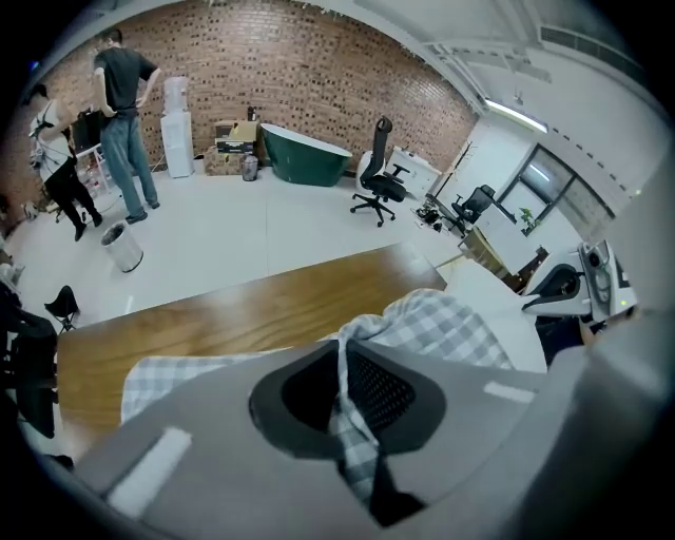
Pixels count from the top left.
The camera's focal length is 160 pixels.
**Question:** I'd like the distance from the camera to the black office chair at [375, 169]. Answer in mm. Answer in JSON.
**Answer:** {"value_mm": 1854}

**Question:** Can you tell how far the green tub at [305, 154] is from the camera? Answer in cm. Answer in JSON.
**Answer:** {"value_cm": 178.4}

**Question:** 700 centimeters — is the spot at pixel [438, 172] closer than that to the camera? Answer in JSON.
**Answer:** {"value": true}

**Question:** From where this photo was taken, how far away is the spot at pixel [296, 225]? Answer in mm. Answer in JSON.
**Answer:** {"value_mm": 1576}

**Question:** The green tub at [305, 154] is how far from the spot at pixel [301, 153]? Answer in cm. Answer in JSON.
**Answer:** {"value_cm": 5.7}

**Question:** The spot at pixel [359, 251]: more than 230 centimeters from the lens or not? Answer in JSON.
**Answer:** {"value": false}

